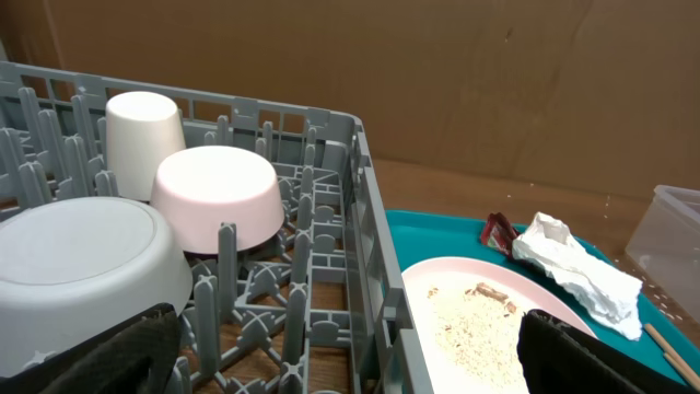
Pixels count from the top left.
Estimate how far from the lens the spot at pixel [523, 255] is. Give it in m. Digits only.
0.390

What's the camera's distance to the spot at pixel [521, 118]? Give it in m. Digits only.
0.587

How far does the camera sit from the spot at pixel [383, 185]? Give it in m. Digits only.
0.541

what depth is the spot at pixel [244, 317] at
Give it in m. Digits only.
0.262

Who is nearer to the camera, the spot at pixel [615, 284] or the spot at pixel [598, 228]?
spot at pixel [615, 284]

